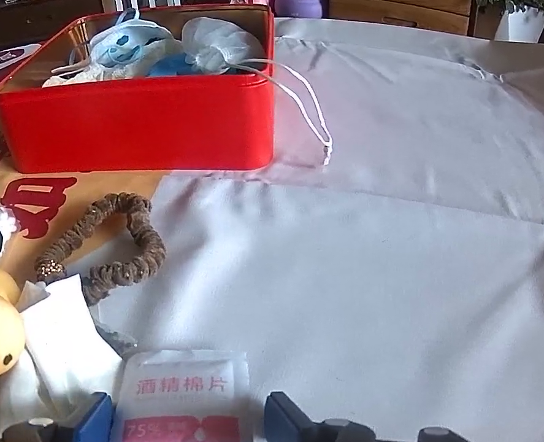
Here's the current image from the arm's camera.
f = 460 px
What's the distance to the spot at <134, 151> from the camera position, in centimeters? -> Approx. 26.3 cm.
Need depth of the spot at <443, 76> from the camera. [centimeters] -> Approx. 41.2 cm.
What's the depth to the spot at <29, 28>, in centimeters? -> Approx. 156.6 cm.
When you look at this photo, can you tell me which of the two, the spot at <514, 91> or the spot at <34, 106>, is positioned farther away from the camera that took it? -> The spot at <514, 91>.
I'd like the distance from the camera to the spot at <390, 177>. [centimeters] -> Approx. 27.4 cm.
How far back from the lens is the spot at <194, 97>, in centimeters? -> Approx. 24.1 cm.
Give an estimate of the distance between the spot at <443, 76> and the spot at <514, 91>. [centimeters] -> Approx. 8.0 cm.
